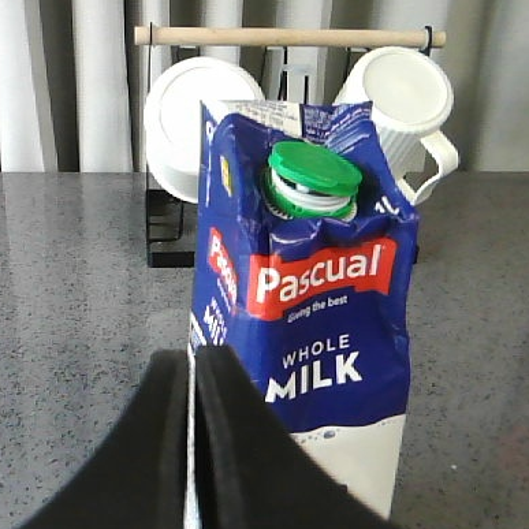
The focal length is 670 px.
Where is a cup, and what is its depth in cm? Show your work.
Position in the image: (408, 88)
Edges: (365, 55), (451, 170)
Span in pixels = sqrt((451 - 365)^2 + (170 - 55)^2) = 144 px
True span: about 10.1 cm
Depth = focal length * true span / span in pixels = 670 * 10.1 / 144 = 47.0 cm
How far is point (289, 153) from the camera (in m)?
0.211
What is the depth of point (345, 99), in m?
0.488
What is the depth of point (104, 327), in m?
0.460
